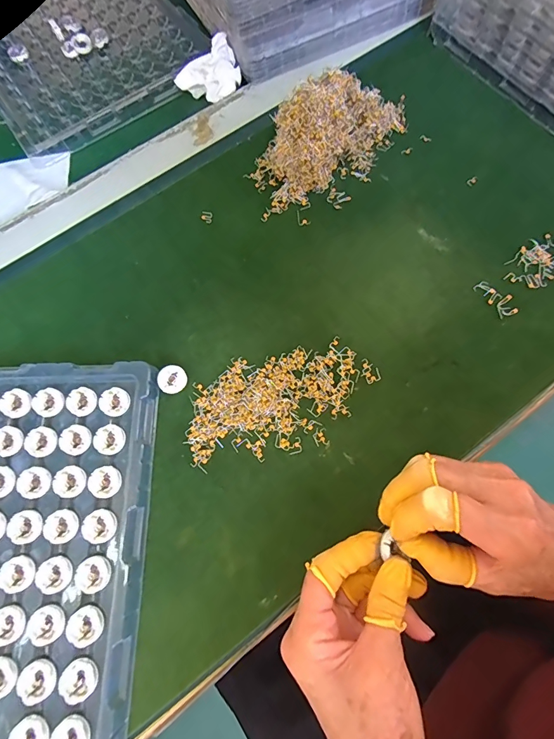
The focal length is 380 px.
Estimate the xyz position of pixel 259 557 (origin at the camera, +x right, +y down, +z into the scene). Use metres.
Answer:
(-0.012, 0.138, 0.284)

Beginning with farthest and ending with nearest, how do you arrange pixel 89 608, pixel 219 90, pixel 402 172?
pixel 219 90
pixel 402 172
pixel 89 608

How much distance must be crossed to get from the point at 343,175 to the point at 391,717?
0.412 m

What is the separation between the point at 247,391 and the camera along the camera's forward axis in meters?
0.314

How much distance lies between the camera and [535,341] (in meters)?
0.319

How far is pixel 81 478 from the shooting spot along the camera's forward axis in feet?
0.990

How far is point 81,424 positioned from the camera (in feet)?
1.034

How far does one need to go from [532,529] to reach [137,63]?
611 millimetres

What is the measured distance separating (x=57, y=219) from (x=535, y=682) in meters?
0.576

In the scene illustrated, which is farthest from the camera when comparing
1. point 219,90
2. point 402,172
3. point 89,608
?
point 219,90

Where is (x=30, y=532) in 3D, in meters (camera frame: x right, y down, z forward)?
(-0.183, 0.121, 0.292)

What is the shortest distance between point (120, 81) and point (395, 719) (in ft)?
2.071

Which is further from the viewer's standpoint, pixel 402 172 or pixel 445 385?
pixel 402 172

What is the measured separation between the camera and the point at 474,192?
367 millimetres

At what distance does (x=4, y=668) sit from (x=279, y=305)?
12.90 inches

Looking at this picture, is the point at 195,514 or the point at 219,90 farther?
the point at 219,90

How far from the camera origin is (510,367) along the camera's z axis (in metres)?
0.313

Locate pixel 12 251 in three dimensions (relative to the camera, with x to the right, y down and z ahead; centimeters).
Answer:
(-26.1, -11.7, 38.2)

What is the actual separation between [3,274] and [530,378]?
1.591 feet

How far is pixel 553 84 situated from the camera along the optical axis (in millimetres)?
357

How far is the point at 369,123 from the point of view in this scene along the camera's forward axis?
38.4 cm

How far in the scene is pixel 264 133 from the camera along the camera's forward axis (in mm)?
404
